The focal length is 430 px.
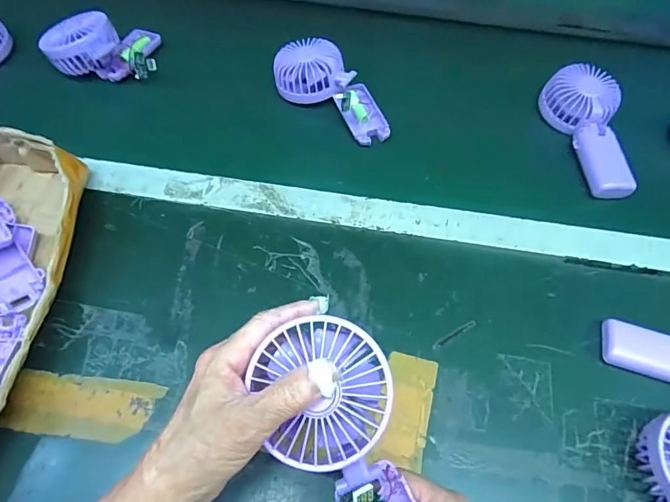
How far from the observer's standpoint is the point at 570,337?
1.362ft

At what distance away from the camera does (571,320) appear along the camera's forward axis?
42.6cm

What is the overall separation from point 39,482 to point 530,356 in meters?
0.427

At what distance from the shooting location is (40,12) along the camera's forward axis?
73.0 cm

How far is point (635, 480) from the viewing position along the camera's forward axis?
13.89 inches

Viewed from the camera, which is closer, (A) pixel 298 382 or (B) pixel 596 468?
(A) pixel 298 382

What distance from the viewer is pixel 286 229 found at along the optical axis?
46.1 cm

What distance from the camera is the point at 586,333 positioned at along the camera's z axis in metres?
0.418

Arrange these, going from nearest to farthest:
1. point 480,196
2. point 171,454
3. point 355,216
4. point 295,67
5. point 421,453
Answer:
point 171,454, point 421,453, point 355,216, point 295,67, point 480,196

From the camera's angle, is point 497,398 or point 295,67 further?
point 295,67

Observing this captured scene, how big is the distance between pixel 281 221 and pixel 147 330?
0.556ft

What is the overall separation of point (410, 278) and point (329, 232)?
0.097 m

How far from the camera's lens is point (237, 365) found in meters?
0.256

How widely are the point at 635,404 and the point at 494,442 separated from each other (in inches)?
5.37

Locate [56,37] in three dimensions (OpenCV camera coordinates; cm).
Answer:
(-34.3, -26.2, 53.1)

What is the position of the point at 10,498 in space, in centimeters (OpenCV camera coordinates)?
(-24.8, 19.0, 33.1)

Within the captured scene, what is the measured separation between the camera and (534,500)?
0.340 meters

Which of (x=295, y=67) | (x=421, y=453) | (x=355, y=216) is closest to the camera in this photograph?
(x=421, y=453)

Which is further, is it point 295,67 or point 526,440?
point 295,67

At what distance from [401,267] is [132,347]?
26.8 cm

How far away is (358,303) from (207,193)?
20.6 cm

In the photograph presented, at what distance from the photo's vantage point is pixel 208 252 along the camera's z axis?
44.3cm

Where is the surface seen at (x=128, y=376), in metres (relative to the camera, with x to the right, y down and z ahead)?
(-0.181, 0.110, 0.378)
